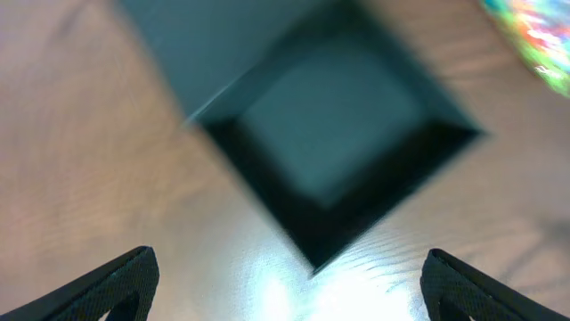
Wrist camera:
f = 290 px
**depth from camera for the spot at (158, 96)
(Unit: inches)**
Its depth is about 14 in.

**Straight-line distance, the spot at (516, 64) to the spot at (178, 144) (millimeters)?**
Approximately 393 mm.

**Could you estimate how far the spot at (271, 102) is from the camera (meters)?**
Somewhere near 0.34 m.

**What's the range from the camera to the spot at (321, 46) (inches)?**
The spot at (321, 46) sits about 13 in away.

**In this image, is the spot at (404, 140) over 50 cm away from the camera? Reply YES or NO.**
NO.

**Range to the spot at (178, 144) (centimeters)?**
Roughly 35 cm.

